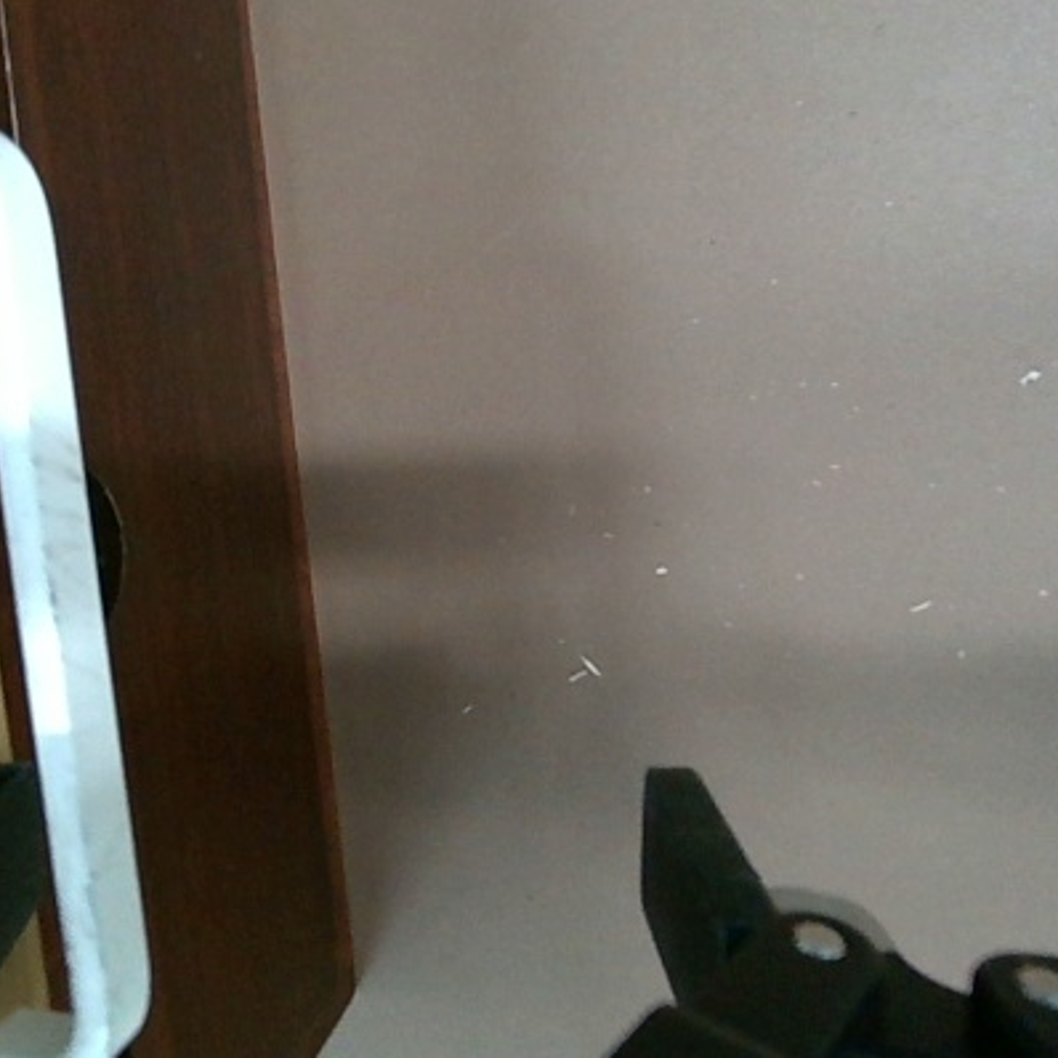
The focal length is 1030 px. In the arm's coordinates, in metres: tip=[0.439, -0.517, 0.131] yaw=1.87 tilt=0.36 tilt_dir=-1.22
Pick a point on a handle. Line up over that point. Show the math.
Handle: at (38, 554)
Spot straight below the gripper: (542, 595)
Offset right in the image ≈ -0.042 m
Offset up in the image ≈ 0.045 m
Image right, in the arm's axes = (cos(yaw), sin(yaw)) = (cos(1.87), sin(1.87)) = (-0.295, 0.956)
Image up, in the arm's axes = (-sin(yaw), cos(yaw)) = (-0.956, -0.295)
Move = offset right × image right + offset up × image up = -0.042 × (-0.295, 0.956) + 0.045 × (-0.956, -0.295) = (-0.031, -0.053) m
Goal = tip + move = (0.439, -0.517) + (-0.031, -0.053) = (0.408, -0.570) m
Distance to move = √((-0.031)² + (-0.053)²) = 0.061 m
Lined up before moving (within 0.02 m)? 0.061 ≥ 0.02, so no
